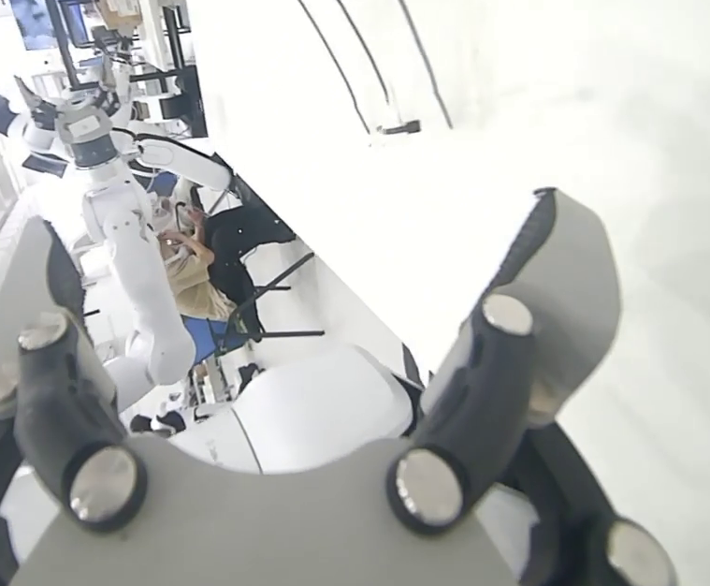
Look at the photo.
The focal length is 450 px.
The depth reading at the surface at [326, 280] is 232.7 cm.
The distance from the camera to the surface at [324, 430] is 53.4 cm.
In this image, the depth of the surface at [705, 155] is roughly 12.8 cm.
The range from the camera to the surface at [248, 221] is 230.9 cm.
